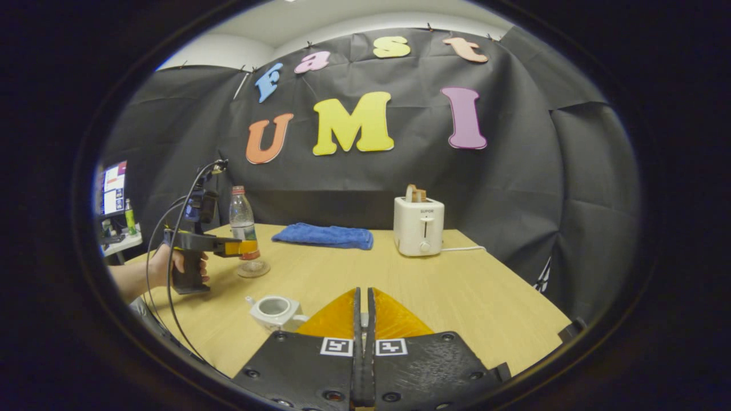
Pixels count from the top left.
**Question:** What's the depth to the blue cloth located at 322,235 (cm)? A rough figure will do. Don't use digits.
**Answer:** Sixty-one centimetres.

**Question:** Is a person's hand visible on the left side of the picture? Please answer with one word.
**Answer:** Yes

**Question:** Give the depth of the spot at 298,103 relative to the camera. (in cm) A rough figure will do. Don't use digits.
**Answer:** Seventy-two centimetres.

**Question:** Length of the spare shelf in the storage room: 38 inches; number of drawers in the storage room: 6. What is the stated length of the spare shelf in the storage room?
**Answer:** The stated length of the spare shelf is 38 inches.

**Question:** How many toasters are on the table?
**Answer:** There is one toaster on the table.

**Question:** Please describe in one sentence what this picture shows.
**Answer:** A fisheye view shows a gripper in front of a light wooden table holding a toaster, a blue cloth, a bottle and a white vessel, with a hand holding a device at the left and colorful letters on a black curtain behind.

